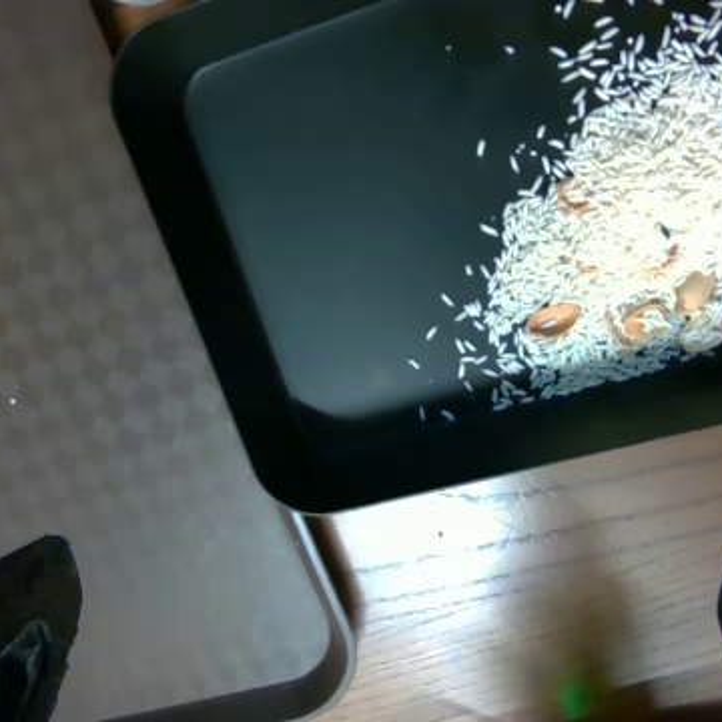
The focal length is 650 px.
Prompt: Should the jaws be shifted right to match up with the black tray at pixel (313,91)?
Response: no

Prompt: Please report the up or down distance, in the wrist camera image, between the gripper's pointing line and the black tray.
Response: 2.4 inches up

